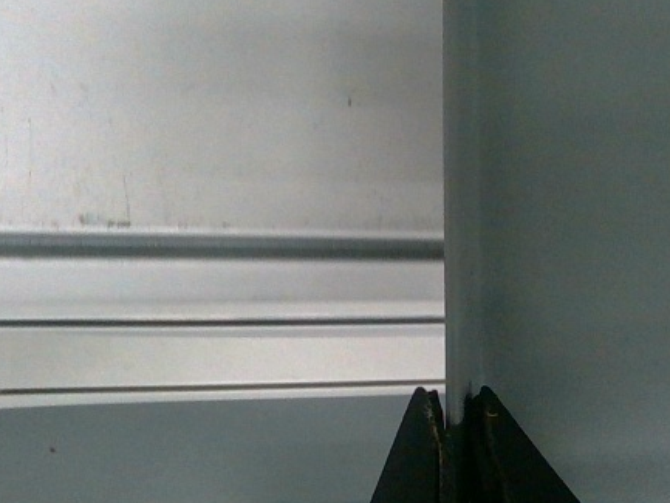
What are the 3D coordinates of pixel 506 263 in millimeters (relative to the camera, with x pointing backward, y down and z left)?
(-106, 2, -30)

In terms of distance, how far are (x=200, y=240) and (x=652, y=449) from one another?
0.130m

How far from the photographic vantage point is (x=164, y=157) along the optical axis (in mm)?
190

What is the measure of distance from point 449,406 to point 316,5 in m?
0.147

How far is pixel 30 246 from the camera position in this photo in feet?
0.580

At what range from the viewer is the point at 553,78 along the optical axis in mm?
116

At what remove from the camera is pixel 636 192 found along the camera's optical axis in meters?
0.113

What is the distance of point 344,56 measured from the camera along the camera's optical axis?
0.196 metres

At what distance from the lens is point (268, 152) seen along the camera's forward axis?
19.2 cm

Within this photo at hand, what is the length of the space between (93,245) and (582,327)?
13.4 centimetres

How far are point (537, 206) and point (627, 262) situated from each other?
2.0 centimetres

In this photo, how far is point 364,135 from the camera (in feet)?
0.640

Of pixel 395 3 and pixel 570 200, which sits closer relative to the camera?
pixel 570 200

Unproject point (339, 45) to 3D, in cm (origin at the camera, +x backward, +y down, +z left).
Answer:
(-19.6, -6.4, -0.2)

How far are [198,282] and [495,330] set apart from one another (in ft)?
0.367

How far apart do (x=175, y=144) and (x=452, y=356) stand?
0.128 metres

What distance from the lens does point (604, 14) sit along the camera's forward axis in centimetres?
11.9

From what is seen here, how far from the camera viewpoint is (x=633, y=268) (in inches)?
4.30

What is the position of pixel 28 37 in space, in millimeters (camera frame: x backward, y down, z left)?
(-192, -63, 89)

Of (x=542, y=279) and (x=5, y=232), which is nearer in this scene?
(x=542, y=279)

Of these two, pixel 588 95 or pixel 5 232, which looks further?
pixel 5 232
